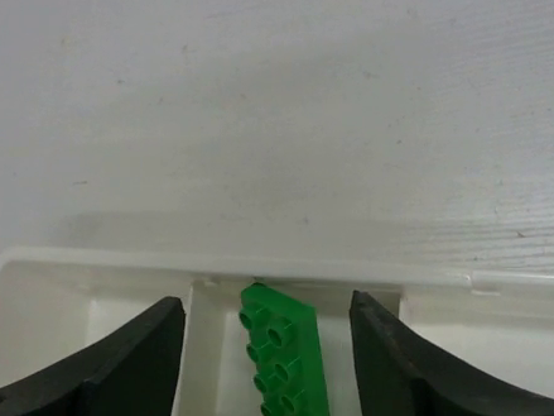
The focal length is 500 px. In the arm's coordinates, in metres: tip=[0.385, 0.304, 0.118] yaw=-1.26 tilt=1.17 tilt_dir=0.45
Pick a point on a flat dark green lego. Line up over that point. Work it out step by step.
Flat dark green lego: at (284, 362)
Spot straight below the gripper: (322, 328)
Gap right in the image ≈ -0.014 m
Gap up in the image ≈ -0.014 m
Image right, in the arm's axes = (cos(yaw), sin(yaw)) = (cos(-1.26), sin(-1.26)) = (0.306, -0.952)
Image up, in the arm's axes = (-sin(yaw), cos(yaw)) = (0.952, 0.306)
Move = gap right · image right + gap up · image up = -0.014 · (0.306, -0.952) + (-0.014) · (0.952, 0.306) = (-0.018, 0.009) m
New position = tip + move = (0.385, 0.304) + (-0.018, 0.009) = (0.367, 0.313) m
Length of the move = √((-0.018)² + 0.009²) = 0.02012 m
Already lined up (within 0.02 m)? 0.02012 ≥ 0.02, so no
